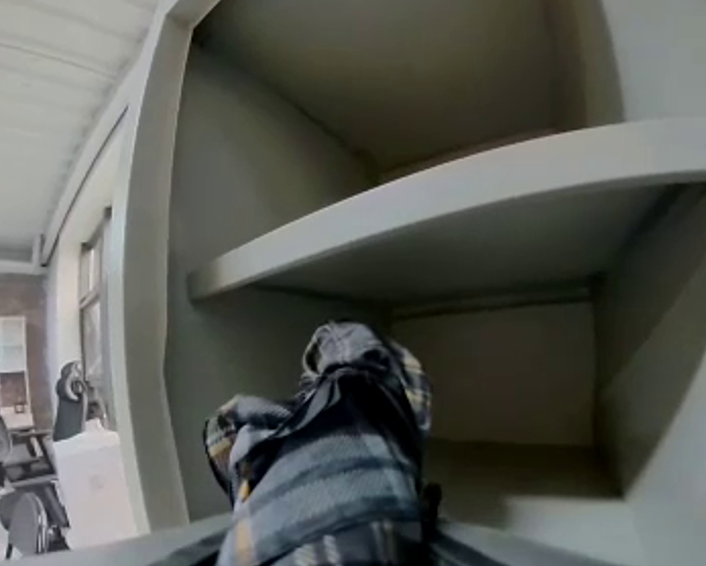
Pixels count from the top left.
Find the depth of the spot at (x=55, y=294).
~250.5 cm
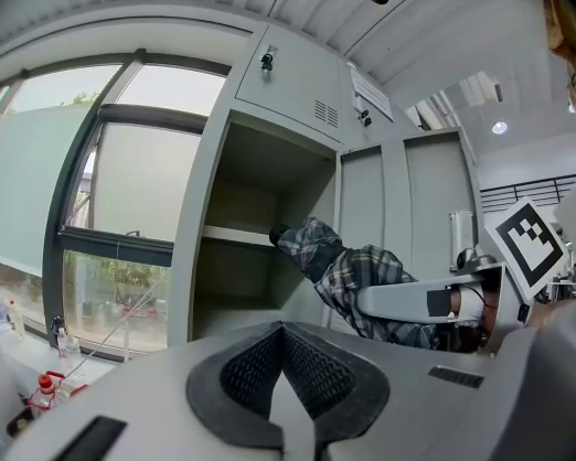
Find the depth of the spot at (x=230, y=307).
~47.5 cm
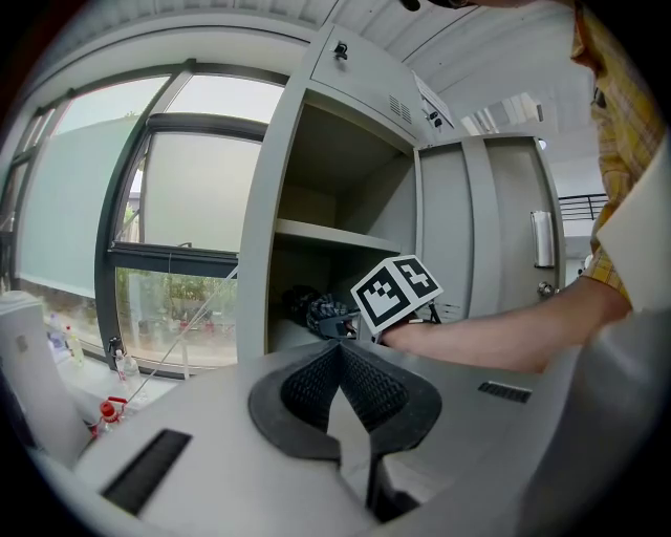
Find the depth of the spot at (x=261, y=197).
~15.3 cm
